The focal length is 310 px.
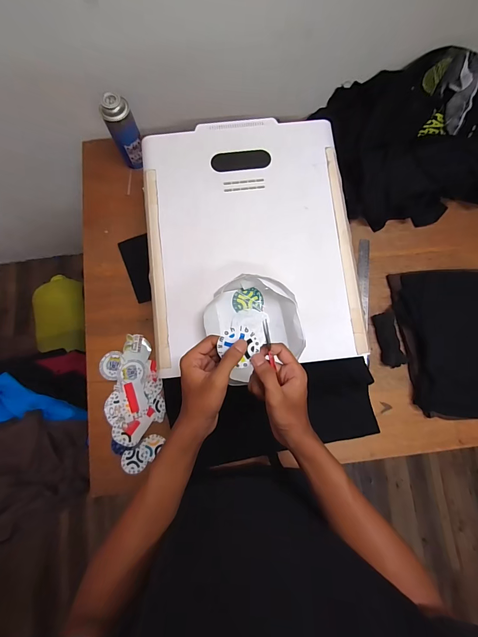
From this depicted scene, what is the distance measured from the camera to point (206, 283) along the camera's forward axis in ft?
1.962

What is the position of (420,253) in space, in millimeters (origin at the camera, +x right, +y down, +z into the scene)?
(463, -167, 784)

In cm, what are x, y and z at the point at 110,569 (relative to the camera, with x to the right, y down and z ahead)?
(-14.2, 27.9, 34.1)

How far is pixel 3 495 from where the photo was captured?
2.415ft

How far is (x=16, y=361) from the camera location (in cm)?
84.6

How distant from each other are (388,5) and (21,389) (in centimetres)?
133.9

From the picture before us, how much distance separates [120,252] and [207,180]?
0.293m

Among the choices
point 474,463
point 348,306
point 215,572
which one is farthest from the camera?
point 474,463

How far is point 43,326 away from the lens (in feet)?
4.549

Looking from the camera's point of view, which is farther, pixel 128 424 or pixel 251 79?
pixel 251 79

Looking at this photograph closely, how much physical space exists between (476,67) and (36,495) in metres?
1.399

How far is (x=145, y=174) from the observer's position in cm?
63.9

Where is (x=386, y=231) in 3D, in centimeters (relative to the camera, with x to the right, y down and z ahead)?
(37.7, -22.3, 78.7)

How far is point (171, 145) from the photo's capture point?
2.086 ft

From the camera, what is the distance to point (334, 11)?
73.4 centimetres

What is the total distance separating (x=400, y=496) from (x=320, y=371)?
3.727ft

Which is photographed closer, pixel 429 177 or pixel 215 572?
pixel 215 572

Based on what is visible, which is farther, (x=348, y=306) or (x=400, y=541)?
(x=348, y=306)

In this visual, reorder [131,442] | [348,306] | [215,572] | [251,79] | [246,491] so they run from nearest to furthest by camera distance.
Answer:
1. [215,572]
2. [246,491]
3. [348,306]
4. [131,442]
5. [251,79]

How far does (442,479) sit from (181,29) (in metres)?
1.887

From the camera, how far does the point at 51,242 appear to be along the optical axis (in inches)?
67.27

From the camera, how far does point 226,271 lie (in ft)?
1.989

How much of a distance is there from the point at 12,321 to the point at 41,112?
3.232 feet
